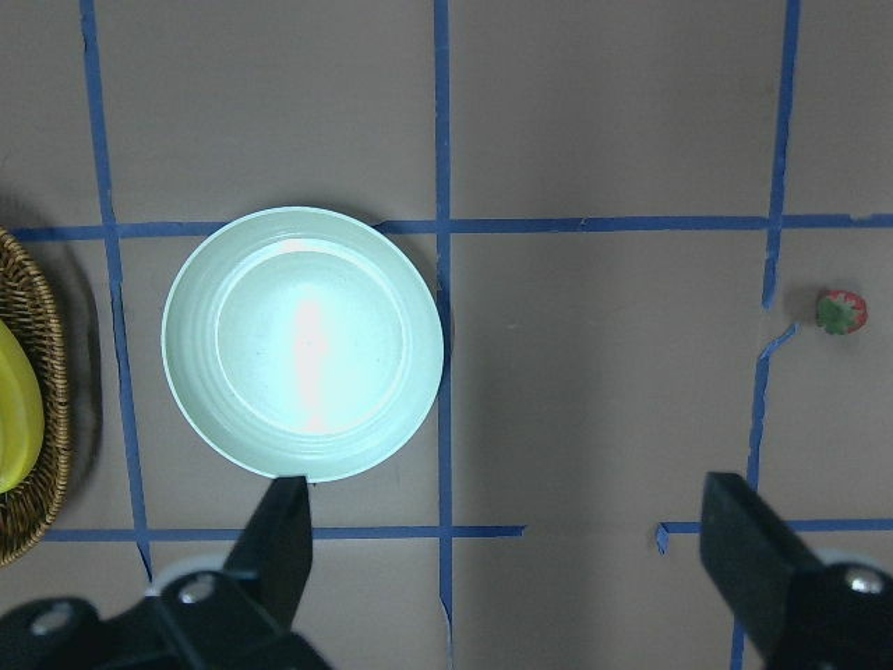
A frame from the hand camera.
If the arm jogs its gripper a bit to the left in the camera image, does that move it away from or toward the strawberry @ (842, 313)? away from
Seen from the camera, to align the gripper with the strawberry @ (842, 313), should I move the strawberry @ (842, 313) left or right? left
